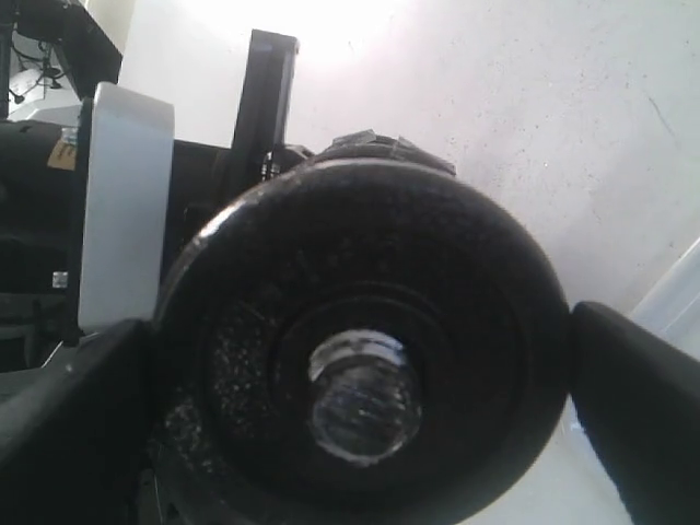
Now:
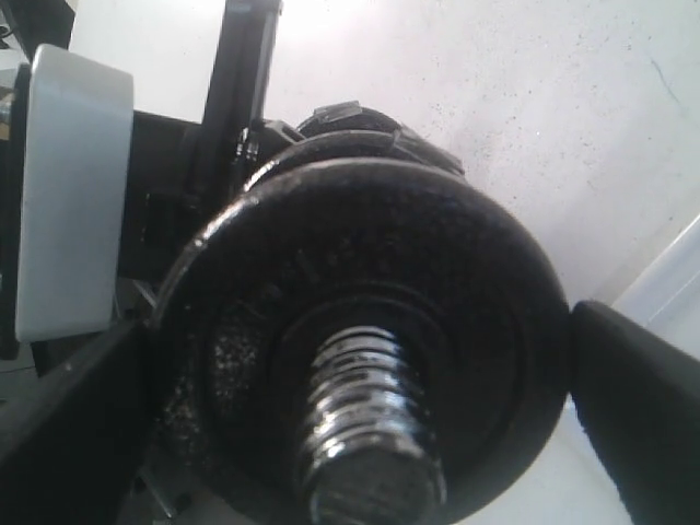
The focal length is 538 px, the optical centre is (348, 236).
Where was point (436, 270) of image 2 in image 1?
moved
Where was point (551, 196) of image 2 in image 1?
[559, 224]
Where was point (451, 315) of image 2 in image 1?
moved
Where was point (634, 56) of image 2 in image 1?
[633, 93]
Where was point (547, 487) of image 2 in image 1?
[561, 504]
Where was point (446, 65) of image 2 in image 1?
[460, 102]
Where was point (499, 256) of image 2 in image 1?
moved
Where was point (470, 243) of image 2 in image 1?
moved
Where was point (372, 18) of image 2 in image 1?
[391, 59]
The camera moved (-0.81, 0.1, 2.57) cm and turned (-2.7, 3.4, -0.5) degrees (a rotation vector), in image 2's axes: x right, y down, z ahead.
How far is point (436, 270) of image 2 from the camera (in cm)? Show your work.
Same point in image 1: it moved, so can't triangulate
Estimated depth ≈ 9.8 cm
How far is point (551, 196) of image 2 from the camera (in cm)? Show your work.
Same point in image 1: (559, 224)
Lens distortion: small
Corrected for the turn = (559, 224) rotated by (2.7, -3.4, 0.5) degrees = (524, 201)
Shift in x = 524 − 551 = -27 px
Pixels from centre = 524 − 348 = 176 px
Depth = (focal length × move right − pixels from centre × move ahead) ÷ shift = (538 × (-0.81) − 176 × 2.57) ÷ (-27) = (-435.78 − 452.32) ÷ (-27) = -888.1 ÷ (-27) = 32.9 cm
